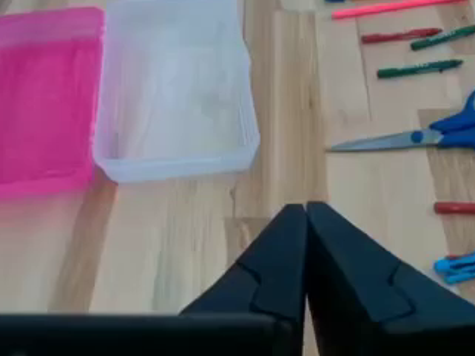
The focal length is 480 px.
**How far away does the red crayon @ x=446, y=207 sit from the point where this was shot (cm)?**
Its depth is about 37.8 cm.

**right shift needed to reach the red crayon @ x=446, y=207?**
Yes.

